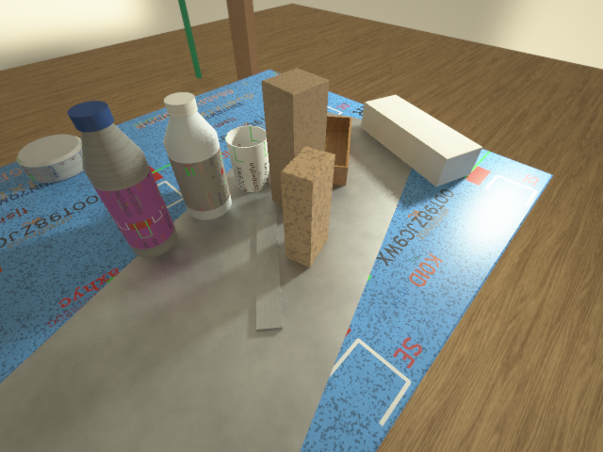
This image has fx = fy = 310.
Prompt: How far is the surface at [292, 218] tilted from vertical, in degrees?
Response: 0

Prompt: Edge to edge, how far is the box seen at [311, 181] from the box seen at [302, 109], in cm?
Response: 3

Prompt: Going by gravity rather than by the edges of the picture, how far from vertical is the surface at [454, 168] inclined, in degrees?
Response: 0

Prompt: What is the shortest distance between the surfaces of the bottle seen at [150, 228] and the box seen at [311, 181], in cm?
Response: 13

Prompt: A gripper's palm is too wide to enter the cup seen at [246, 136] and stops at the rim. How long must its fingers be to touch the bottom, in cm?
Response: 7

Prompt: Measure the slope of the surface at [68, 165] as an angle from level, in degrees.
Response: 90

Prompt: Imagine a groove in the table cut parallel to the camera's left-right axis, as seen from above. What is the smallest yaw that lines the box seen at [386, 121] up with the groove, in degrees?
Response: 64

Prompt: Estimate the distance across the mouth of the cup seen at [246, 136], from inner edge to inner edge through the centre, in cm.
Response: 5

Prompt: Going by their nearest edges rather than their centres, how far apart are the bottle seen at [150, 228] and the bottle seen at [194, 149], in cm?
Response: 3

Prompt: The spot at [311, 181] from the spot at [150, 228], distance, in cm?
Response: 19

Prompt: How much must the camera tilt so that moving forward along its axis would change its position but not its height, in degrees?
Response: 46

